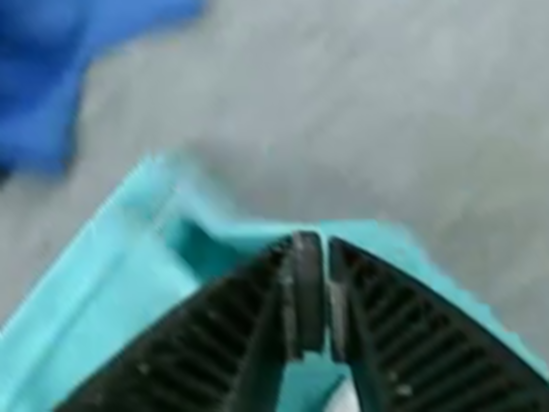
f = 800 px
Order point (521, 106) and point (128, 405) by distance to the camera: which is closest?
point (128, 405)

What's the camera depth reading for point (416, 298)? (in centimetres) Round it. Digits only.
11

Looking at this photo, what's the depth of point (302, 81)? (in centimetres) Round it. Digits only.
34

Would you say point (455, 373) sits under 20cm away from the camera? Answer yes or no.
Yes.

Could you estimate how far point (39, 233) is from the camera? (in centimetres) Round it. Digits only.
32

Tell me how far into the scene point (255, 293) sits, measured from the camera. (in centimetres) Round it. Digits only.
12

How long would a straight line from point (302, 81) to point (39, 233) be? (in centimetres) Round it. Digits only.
12

